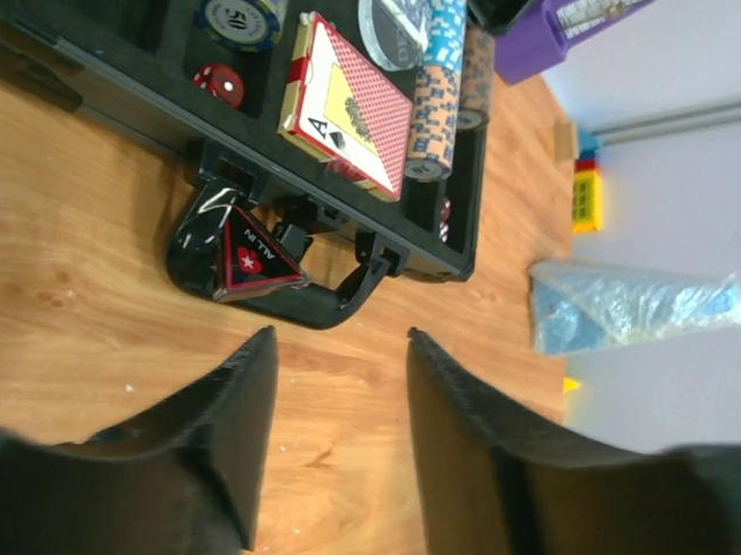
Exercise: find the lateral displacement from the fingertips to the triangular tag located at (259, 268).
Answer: Roughly 4.1 cm left.
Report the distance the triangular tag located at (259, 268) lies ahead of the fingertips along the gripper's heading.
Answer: 7.8 cm along the approach axis.
